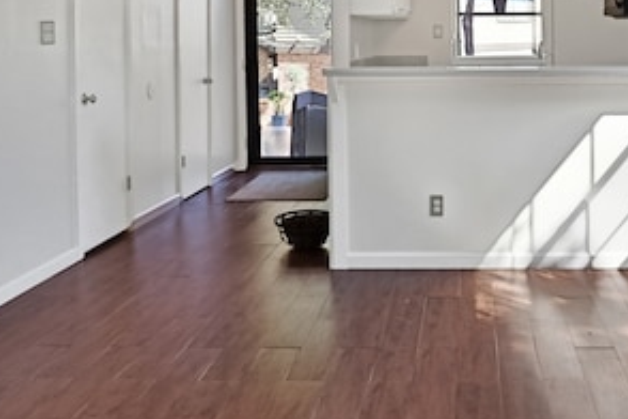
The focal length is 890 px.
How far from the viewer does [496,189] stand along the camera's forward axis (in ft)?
14.9

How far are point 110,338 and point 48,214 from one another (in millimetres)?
1247

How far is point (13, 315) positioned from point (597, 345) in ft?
8.37

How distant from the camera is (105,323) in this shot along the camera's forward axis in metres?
4.04

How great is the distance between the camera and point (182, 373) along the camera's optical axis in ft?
11.1

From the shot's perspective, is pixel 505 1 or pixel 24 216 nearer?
pixel 24 216

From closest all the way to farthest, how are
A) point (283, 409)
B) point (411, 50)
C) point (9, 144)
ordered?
point (283, 409) < point (9, 144) < point (411, 50)

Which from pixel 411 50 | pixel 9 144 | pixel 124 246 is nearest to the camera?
pixel 9 144

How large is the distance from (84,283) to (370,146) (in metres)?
1.60

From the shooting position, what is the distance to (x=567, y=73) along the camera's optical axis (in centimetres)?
433

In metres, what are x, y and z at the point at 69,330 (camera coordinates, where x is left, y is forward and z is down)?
(1.01, 3.98, 0.50)

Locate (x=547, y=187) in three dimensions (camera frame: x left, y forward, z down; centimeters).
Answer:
(-121, 449, -11)

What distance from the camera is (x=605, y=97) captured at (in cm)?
437

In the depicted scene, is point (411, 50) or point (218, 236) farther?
point (411, 50)

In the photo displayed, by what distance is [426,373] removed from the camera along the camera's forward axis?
3.23 metres

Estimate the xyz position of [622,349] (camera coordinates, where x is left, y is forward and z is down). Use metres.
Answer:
(-1.19, 3.33, 0.54)

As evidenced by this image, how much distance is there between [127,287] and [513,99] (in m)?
2.15

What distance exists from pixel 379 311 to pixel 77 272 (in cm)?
180

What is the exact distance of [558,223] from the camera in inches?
177

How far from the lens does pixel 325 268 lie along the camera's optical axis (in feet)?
15.7

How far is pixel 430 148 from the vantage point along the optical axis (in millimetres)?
4556

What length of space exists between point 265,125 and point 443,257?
13.9 ft
